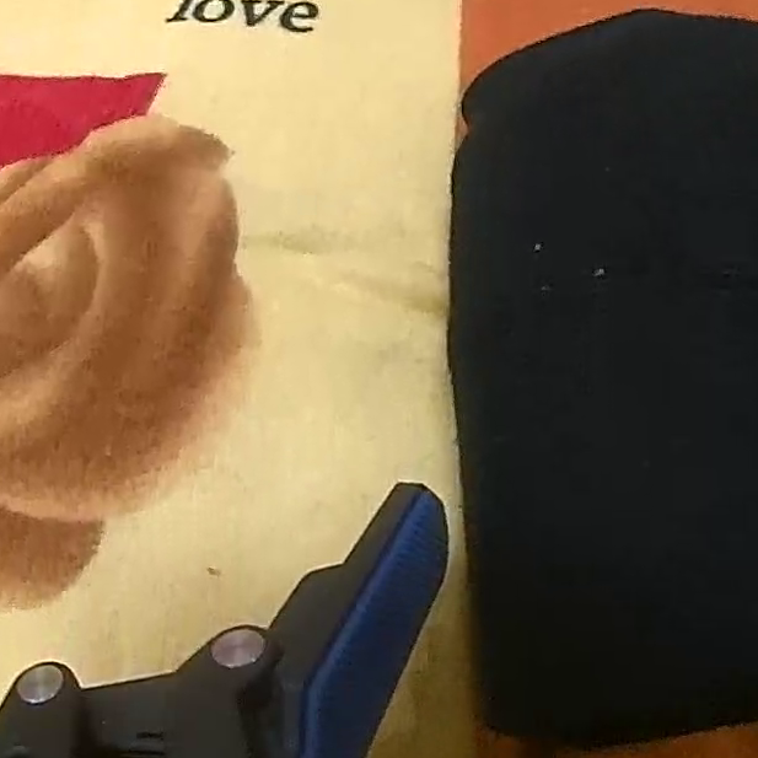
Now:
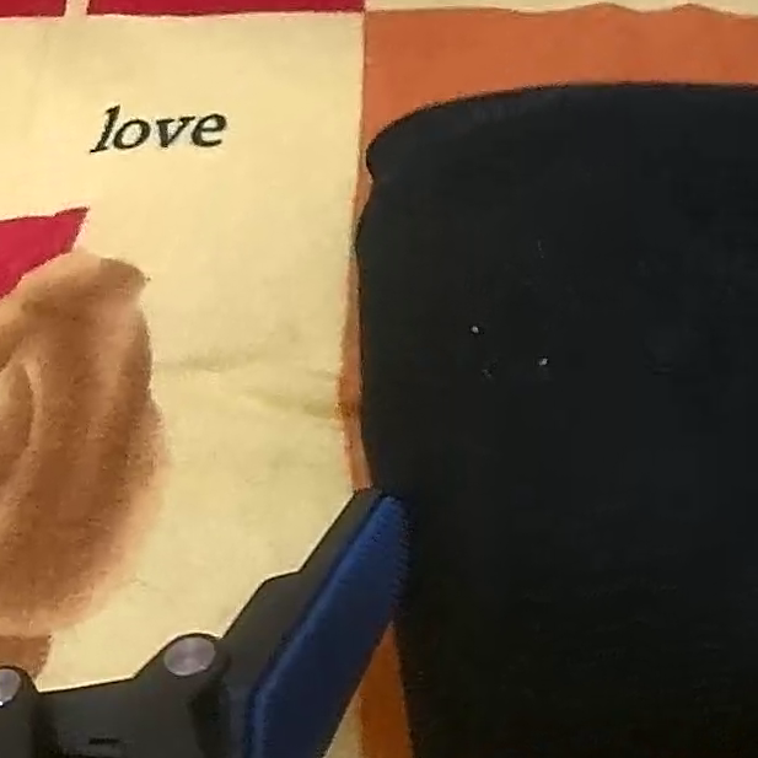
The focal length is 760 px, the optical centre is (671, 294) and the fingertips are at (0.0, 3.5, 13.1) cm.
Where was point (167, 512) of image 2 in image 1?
[253, 395]
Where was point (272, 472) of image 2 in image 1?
[376, 364]
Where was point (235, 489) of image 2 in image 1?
[331, 378]
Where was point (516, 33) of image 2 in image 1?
out of view
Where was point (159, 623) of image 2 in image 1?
[237, 516]
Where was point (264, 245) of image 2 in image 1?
[362, 135]
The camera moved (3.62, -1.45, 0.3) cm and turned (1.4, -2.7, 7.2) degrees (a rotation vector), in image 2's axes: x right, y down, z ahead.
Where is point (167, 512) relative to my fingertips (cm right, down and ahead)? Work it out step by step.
Same point in image 1: (253, 395)
Lens distortion: too large to triangulate
Depth ≈ 13.3 cm
Right of the camera ≈ -10.9 cm
Down from the camera ≈ 4.7 cm
Offset = (right, down, depth) - fingertips = (-10.9, 4.7, 13.3) - (0.0, 3.5, 13.1) = (-10.9, 1.2, 0.2) cm
Between the fingers? no
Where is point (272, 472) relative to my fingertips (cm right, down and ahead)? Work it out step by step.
Same point in image 1: (376, 364)
Lens distortion: too large to triangulate
Depth ≈ 14.7 cm
Right of the camera ≈ -8.8 cm
Down from the camera ≈ 3.9 cm
Offset = (right, down, depth) - fingertips = (-8.8, 3.9, 14.7) - (0.0, 3.5, 13.1) = (-8.8, 0.4, 1.6) cm
Between the fingers? no
